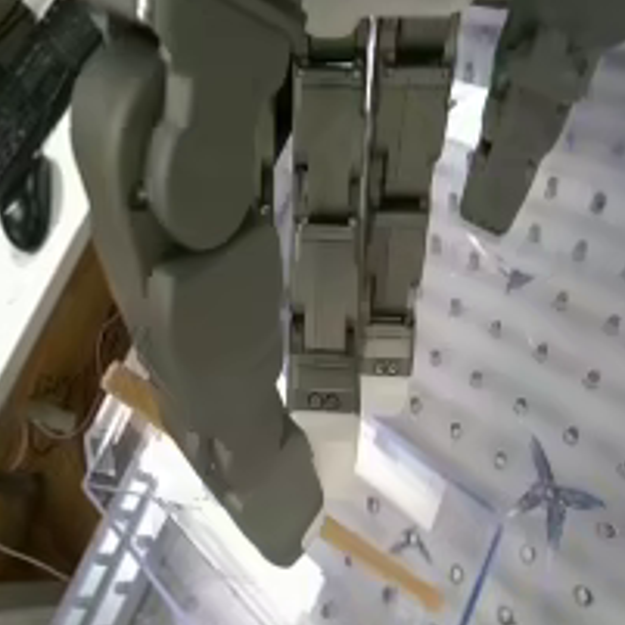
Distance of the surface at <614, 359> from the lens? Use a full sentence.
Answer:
In camera coordinates, the surface at <614, 359> has a depth of 219 mm.
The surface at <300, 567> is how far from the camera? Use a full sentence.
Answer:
The surface at <300, 567> has a depth from the camera of 242 mm.
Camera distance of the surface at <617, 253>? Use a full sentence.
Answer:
Judging by eye, the surface at <617, 253> is 233 mm from the camera.
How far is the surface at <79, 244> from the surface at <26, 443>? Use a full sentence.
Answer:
The real-world distance between the surface at <79, 244> and the surface at <26, 443> is approximately 1183 mm.
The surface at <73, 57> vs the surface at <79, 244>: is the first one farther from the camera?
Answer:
Yes
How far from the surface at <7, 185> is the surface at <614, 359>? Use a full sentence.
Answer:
The vector from the surface at <614, 359> to the surface at <7, 185> has a length of 675 mm.
